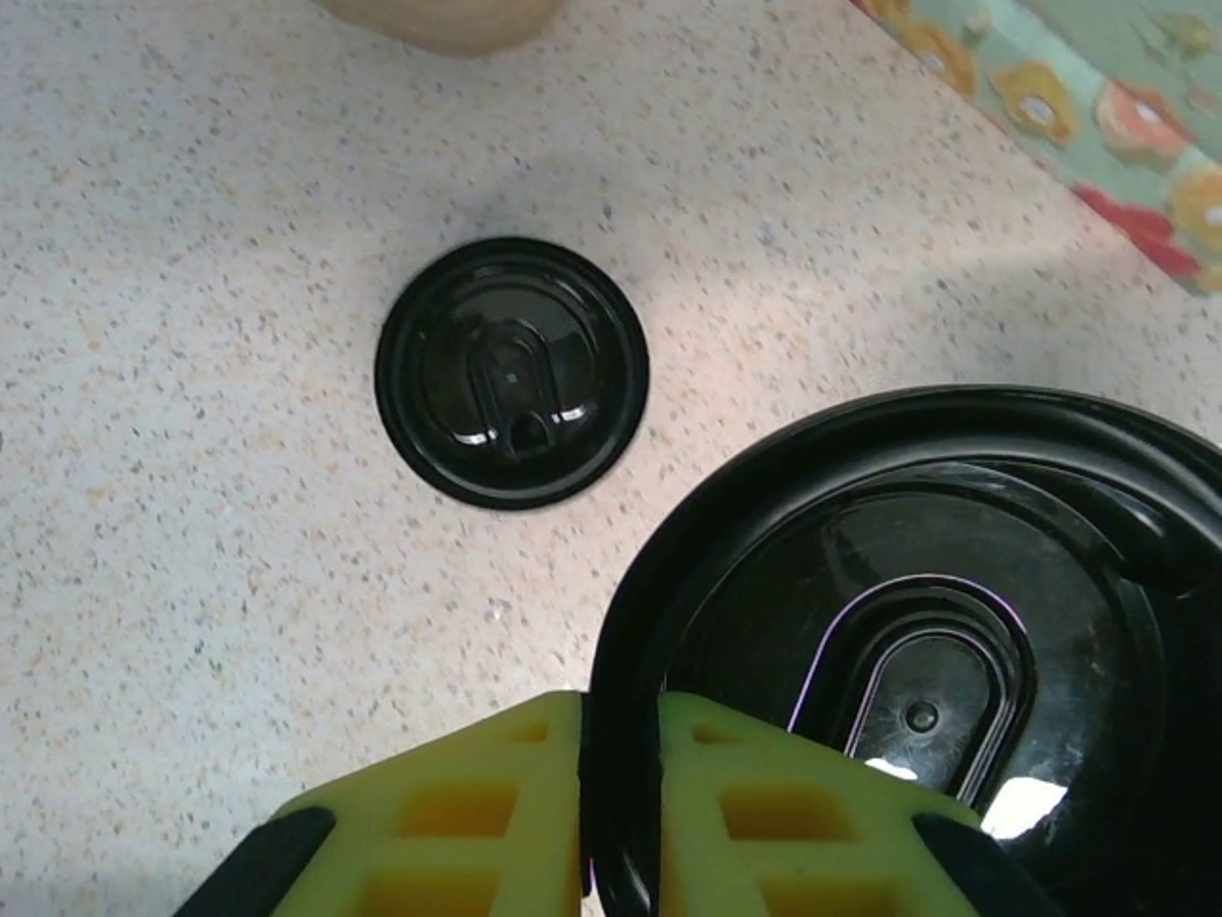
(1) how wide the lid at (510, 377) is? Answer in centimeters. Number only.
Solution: 8.8
